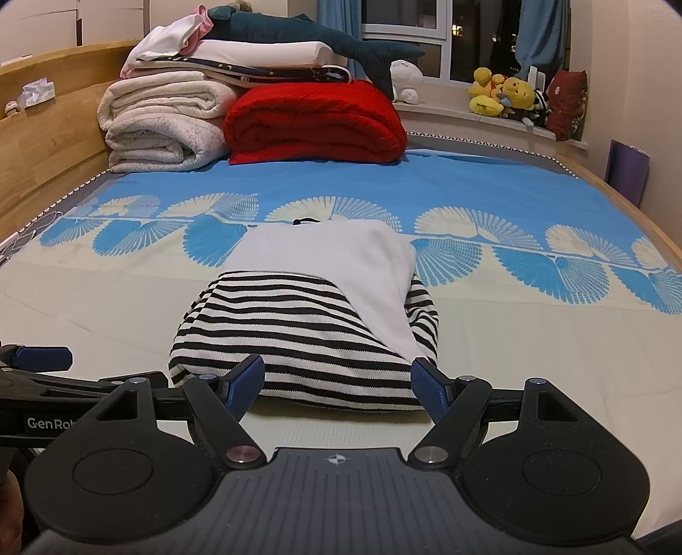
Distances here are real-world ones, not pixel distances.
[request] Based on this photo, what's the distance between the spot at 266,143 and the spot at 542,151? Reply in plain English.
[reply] From the spot at 266,143 to the spot at 542,151 it is 1254 mm.
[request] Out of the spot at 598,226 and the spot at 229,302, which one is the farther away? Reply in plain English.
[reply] Seen from the camera, of the spot at 598,226 and the spot at 229,302 the further one is the spot at 598,226.
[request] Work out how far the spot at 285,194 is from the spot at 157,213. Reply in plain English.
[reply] Between the spot at 285,194 and the spot at 157,213, the distance is 331 mm.
